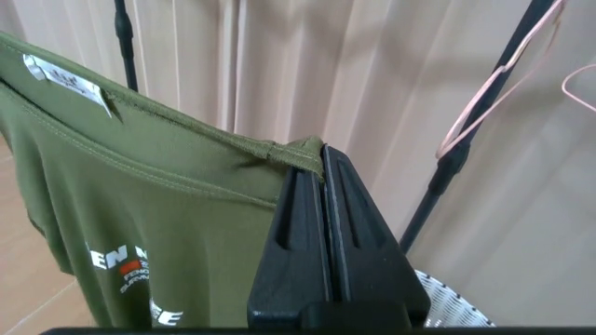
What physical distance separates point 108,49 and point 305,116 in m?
0.70

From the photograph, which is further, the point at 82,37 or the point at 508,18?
the point at 82,37

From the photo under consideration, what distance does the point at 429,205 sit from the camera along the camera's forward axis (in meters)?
0.47

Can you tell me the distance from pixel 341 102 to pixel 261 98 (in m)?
0.23

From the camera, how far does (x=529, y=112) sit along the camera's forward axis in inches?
25.59

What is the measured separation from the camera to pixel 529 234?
0.80 m

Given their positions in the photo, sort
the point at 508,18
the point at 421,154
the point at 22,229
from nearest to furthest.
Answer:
the point at 508,18
the point at 421,154
the point at 22,229

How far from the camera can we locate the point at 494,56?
605 millimetres

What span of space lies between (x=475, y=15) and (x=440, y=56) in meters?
0.09

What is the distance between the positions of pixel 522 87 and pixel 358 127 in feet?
1.20

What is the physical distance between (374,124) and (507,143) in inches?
12.11

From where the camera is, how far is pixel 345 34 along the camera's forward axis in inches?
27.20

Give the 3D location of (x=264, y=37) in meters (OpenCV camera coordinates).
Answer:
(-0.081, -0.326, 0.760)

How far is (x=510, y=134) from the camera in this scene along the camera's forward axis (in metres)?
0.69

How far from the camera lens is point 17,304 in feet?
2.85

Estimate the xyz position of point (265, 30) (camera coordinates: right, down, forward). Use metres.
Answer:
(-0.075, -0.341, 0.752)

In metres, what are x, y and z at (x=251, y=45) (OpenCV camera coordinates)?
(-0.112, -0.310, 0.767)

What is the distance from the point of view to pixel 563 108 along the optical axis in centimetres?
62.5

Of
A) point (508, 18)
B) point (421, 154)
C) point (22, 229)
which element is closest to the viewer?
point (508, 18)

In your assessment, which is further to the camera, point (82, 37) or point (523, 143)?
point (82, 37)

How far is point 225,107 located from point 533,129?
80.5 centimetres

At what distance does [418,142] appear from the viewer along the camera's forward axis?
750mm

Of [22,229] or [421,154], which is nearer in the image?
[421,154]
